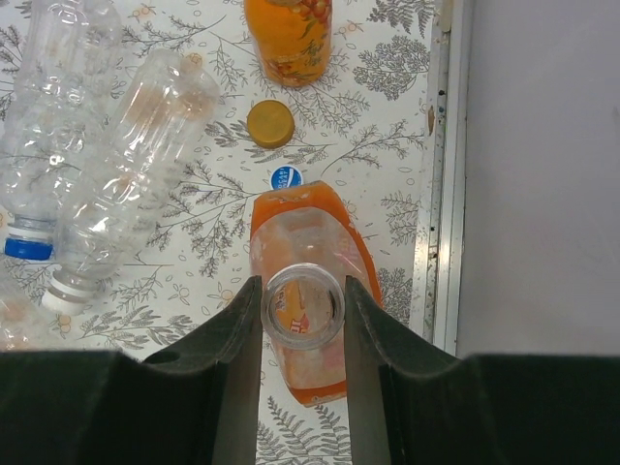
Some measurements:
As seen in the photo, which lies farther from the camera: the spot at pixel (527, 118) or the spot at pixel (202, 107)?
the spot at pixel (202, 107)
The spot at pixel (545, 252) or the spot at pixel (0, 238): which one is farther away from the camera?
the spot at pixel (0, 238)
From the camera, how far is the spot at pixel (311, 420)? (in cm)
roughly 31.2 cm
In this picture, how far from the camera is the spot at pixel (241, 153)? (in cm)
roughly 33.0 cm
